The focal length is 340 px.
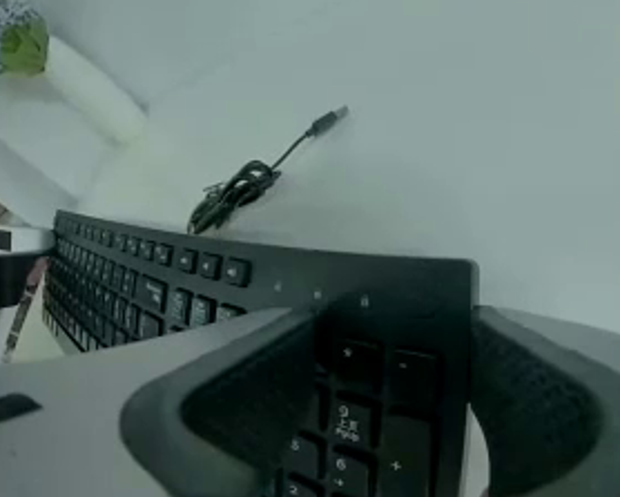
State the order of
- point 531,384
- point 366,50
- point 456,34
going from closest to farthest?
point 531,384
point 456,34
point 366,50

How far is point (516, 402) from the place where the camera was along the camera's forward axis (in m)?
0.081

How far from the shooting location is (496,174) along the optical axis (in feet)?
0.529

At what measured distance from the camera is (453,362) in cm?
10.2

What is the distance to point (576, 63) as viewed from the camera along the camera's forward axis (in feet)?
0.464

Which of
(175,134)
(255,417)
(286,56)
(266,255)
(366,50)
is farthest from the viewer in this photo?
(175,134)

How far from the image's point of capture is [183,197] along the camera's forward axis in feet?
1.170

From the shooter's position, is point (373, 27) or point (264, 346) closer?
point (264, 346)

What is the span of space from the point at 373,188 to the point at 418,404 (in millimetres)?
136

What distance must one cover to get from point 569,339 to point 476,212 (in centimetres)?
10.4

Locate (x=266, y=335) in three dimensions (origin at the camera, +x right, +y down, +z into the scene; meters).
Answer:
(-0.013, 0.025, 0.103)

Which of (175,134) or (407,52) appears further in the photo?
(175,134)

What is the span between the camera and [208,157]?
35.9 cm

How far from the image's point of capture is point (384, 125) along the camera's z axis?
0.221 metres

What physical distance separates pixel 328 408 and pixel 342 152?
170 mm

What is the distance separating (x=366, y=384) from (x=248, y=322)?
44mm

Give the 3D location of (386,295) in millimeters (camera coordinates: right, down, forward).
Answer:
(24, 16, 111)

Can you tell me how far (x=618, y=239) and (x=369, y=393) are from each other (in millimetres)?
127

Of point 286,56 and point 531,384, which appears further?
point 286,56

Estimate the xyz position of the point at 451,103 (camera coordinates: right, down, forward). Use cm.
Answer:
(9.1, -9.2, 19.1)

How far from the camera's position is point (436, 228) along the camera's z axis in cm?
17.6

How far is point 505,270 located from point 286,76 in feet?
0.965

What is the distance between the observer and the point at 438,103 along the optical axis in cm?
19.8
